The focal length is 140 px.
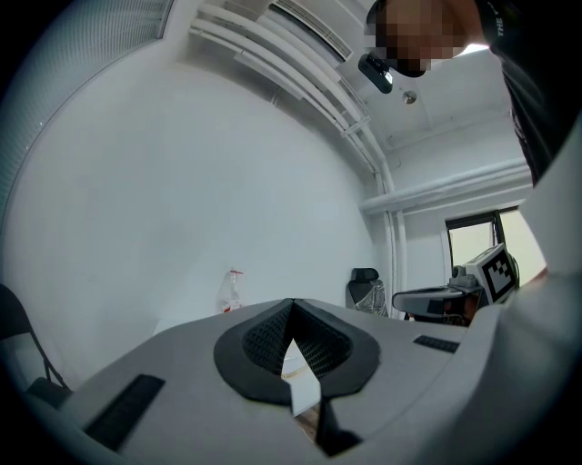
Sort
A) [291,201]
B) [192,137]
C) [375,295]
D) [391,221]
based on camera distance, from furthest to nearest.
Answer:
[391,221]
[375,295]
[291,201]
[192,137]

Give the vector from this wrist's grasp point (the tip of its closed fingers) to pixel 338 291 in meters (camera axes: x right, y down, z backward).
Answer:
(0.474, 0.556, -1.200)

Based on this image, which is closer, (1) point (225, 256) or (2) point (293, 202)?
(1) point (225, 256)

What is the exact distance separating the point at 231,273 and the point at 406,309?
2.410 feet

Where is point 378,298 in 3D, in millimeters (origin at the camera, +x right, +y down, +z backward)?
(999, 765, -1338)

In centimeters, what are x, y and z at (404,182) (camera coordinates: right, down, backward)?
(174.7, -78.1, -171.8)

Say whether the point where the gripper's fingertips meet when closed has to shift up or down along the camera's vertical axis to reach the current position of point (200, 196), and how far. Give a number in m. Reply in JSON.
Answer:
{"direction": "up", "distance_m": 0.245}

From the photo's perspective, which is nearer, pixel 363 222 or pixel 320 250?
pixel 320 250

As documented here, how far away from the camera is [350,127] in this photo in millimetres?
1402

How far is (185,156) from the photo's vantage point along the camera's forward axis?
23.84 inches

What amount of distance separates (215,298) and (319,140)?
6.406 feet

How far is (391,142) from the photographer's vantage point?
1.93 meters

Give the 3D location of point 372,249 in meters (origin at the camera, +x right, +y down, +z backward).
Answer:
(1.304, 0.280, -2.034)

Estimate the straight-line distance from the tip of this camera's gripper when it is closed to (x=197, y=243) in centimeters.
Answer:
69.5

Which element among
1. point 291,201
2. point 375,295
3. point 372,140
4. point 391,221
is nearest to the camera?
point 291,201

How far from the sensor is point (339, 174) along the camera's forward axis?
1.72 meters

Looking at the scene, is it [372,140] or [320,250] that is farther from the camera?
[372,140]

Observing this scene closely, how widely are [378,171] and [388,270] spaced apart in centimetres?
162.5

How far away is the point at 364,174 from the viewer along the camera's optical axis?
7.575 ft

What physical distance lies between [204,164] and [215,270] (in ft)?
1.98

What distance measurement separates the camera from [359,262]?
1685 millimetres

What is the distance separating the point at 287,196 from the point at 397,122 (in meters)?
2.48

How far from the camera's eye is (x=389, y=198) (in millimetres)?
1615

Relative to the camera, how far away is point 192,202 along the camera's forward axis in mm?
616

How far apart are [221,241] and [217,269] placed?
0.496 feet

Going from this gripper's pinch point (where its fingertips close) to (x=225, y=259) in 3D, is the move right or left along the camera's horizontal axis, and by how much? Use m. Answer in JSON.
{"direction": "left", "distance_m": 0.367}

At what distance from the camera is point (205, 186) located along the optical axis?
0.67 m
